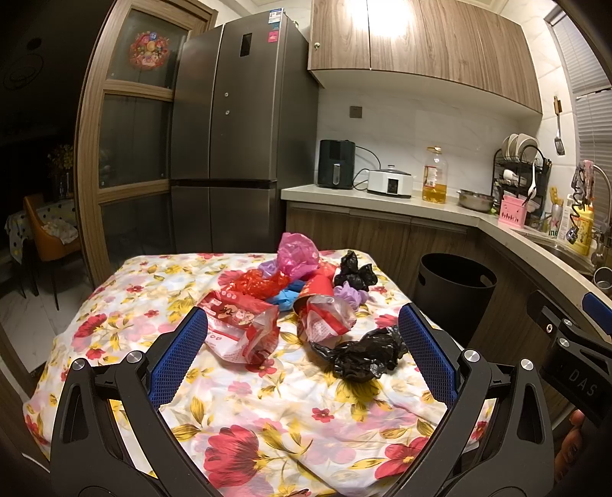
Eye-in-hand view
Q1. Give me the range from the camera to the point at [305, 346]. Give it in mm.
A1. Approximately 349 mm.

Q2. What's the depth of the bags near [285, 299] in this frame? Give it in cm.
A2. I'd say 41.6 cm.

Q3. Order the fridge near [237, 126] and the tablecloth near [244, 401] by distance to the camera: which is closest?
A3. The tablecloth sits closer.

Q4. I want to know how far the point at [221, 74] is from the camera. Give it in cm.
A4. Its depth is about 91.4 cm.

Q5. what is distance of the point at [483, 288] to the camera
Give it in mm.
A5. Approximately 386 mm.

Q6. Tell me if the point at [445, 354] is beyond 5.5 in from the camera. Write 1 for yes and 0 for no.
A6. 0

